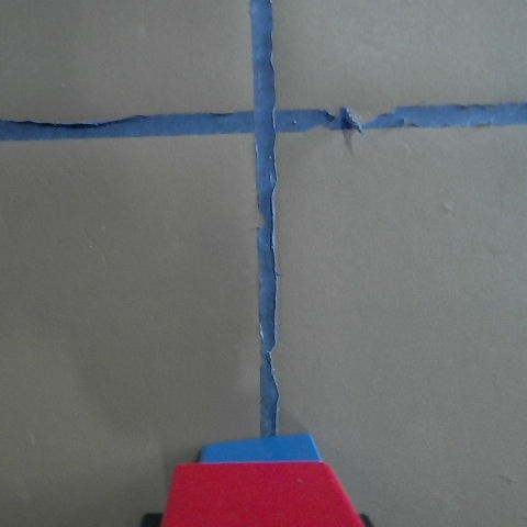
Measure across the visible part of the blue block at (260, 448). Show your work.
Actual size ≈ 5.0 cm
Endpoints: (203, 450), (316, 447)
Size in pixels = √((316 - 203)² + (450 - 447)²) = 113 px
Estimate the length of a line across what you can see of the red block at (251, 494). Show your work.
Actual size ≈ 5.4 cm
Endpoints: (169, 494), (346, 494)
Size in pixels = 346 - 169 = 177 px
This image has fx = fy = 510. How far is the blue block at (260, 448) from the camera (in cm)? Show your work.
Distance = focal length × actual size / size in pixels = 510 × 5.0 / 113 = 22.6 cm
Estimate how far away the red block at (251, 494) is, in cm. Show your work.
Distance = focal length × actual size / size in pixels = 510 × 5.4 / 177 = 15.6 cm
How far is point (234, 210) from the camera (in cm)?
23.1
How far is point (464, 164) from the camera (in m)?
0.229
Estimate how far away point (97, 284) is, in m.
0.233
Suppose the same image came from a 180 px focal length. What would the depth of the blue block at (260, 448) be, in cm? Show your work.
Distance = focal length × actual size / size in pixels = 180 × 5.0 / 113 = 8.0 cm
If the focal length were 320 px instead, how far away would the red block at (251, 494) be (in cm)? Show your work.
Distance = focal length × actual size / size in pixels = 320 × 5.4 / 177 = 9.8 cm
